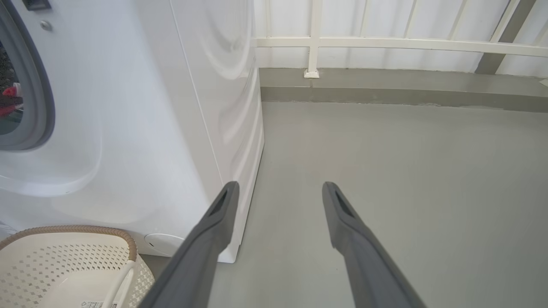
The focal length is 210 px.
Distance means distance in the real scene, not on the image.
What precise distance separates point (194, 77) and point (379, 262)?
0.235 meters

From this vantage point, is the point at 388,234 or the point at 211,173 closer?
the point at 211,173

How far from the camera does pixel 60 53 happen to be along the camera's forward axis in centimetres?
18.3

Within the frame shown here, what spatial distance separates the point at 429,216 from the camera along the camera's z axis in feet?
1.746

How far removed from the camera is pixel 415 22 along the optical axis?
3.023 feet

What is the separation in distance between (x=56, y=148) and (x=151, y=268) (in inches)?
11.33

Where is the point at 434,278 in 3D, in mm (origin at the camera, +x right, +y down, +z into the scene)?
(337, 226, 422)

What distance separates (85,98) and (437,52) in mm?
1437

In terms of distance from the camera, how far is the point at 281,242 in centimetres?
50.0

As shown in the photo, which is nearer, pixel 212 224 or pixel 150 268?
pixel 212 224

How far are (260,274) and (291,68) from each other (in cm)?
106.9

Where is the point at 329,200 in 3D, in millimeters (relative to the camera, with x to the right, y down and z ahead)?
(26, 14, 99)

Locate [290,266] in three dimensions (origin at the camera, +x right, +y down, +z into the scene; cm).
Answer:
(3.8, 21.0, 45.8)

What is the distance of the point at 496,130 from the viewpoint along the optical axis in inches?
31.41

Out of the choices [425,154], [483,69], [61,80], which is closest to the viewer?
[61,80]

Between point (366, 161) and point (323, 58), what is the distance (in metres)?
0.733

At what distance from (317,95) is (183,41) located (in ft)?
2.896

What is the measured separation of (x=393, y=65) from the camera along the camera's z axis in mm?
1114

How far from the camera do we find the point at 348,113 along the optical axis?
93.2 centimetres

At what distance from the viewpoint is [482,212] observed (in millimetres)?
531

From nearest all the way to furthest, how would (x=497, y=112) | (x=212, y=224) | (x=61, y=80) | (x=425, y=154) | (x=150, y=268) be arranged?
(x=212, y=224) → (x=61, y=80) → (x=150, y=268) → (x=425, y=154) → (x=497, y=112)

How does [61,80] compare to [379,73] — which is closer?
[61,80]

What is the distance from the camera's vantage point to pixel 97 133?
0.805 feet
